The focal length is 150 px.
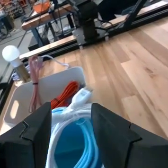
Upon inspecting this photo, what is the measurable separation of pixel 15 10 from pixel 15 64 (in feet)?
17.30

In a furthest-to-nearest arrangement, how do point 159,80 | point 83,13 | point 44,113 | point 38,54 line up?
point 38,54
point 83,13
point 159,80
point 44,113

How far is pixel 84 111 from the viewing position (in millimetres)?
224

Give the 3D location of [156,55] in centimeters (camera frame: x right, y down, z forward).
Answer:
(20.4, -8.3, 47.6)

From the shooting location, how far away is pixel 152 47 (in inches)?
20.14

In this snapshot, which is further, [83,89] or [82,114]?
[83,89]

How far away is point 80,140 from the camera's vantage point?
0.28 meters

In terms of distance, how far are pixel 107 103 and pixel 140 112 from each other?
7.5cm

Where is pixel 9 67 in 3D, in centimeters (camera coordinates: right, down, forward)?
(-164.7, -35.8, 317.4)

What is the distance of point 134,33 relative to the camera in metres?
0.62

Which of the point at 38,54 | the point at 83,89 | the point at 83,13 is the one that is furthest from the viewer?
the point at 38,54

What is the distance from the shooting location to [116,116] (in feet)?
0.28

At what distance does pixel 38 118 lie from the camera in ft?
0.25

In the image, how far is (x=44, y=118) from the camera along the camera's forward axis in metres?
0.08

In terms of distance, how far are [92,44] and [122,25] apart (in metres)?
0.13

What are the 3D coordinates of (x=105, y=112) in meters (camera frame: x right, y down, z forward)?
(0.012, 0.016, 0.092)

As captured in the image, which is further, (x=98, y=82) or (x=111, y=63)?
(x=111, y=63)

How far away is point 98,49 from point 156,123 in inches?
14.64

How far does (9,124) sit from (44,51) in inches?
18.55

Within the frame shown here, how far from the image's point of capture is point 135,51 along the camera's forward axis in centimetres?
52.3

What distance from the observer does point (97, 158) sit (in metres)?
0.26

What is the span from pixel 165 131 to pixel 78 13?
1.553 feet

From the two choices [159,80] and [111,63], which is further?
[111,63]
